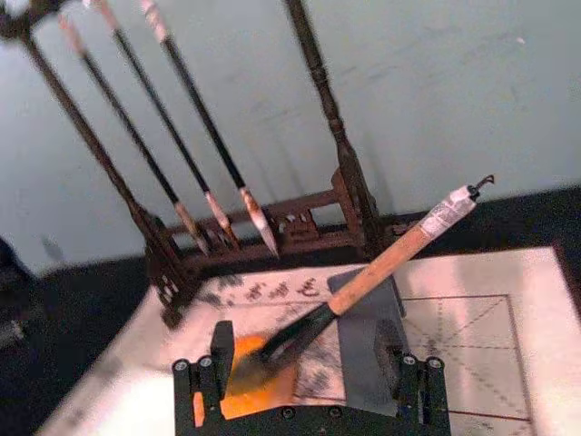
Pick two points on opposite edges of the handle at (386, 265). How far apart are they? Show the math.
True size ≈ 11.3 cm
Endpoints: (334, 312), (470, 193)
Size in pixels = √((470 − 334)² + (312 − 193)²) = 181 px
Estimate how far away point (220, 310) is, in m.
0.420
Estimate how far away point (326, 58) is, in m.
0.365
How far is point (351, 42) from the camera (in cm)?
34.8
